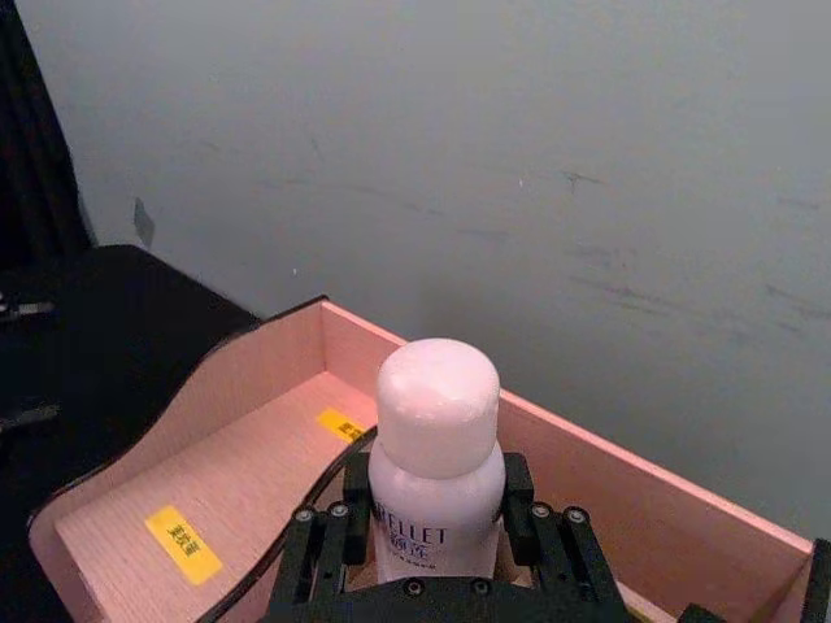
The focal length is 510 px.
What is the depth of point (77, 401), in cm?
44.9
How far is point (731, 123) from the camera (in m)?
0.229
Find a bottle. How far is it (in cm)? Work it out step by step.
Position in the image: (436, 466)
Endpoints: (369, 462), (502, 456)
Size in pixels = √((502 − 369)² + (462 − 456)²) = 133 px
Physical size ≈ 3.8 cm
Distance = focal length × physical size ÷ size in pixels = 510 × 3.8 ÷ 133 = 14.6 cm
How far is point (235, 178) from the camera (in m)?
0.513
